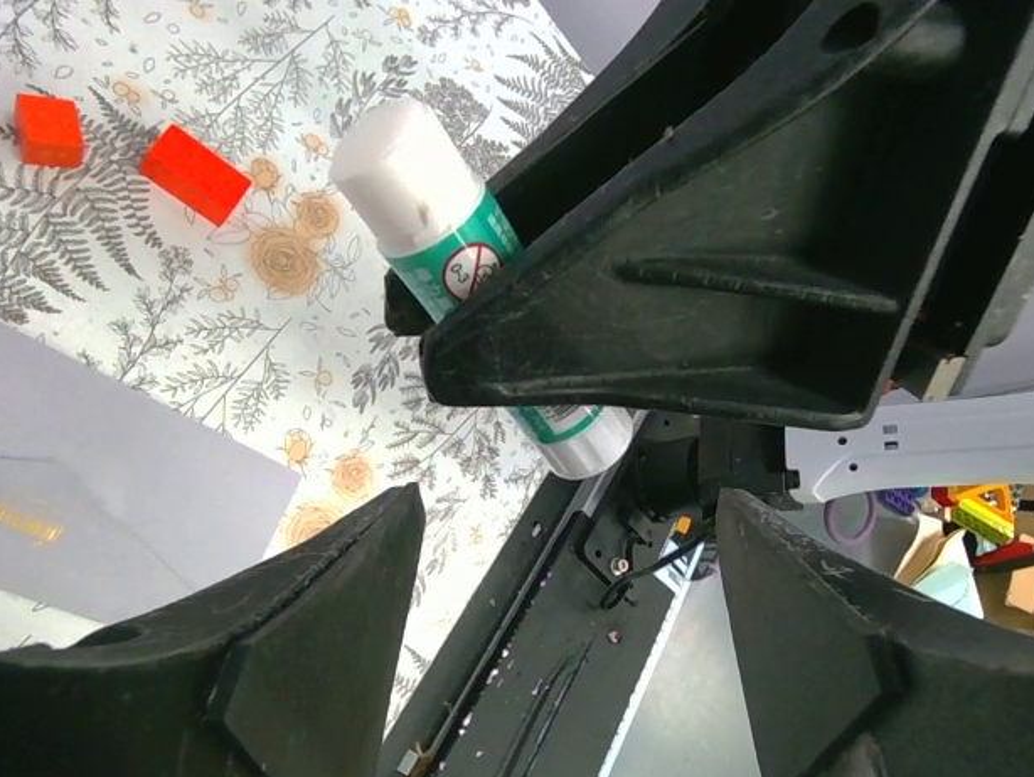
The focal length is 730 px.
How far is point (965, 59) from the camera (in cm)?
10.4
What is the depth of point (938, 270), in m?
0.13
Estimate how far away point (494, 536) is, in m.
0.51
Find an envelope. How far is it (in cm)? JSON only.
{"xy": [4, 428], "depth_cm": 34.1}
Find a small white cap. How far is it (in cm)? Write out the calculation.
Pixel: (406, 181)
Opposite edges: (362, 115), (444, 235)
Apparent span = √((444 − 362)² + (235 − 115)²) = 145 px
True span ≈ 2.1 cm
Depth = focal length × true span ÷ apparent span = 730 × 2.1 ÷ 145 = 10.6 cm
